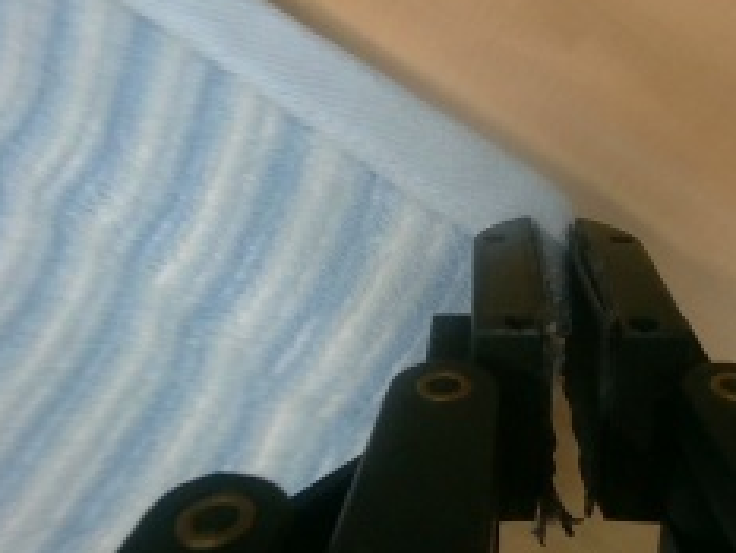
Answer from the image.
more distant: the spot at (617,538) or the spot at (415,86)	the spot at (415,86)
the spot at (260,216) distance to camera	14 cm
camera depth of the spot at (4,244)	16 cm
the spot at (61,497) distance from viewpoint	14 cm
depth to the spot at (112,355)	15 cm
the spot at (345,206) depth estimate	14 cm
spatial distance the spot at (345,206) to the spot at (112,355)	6 cm
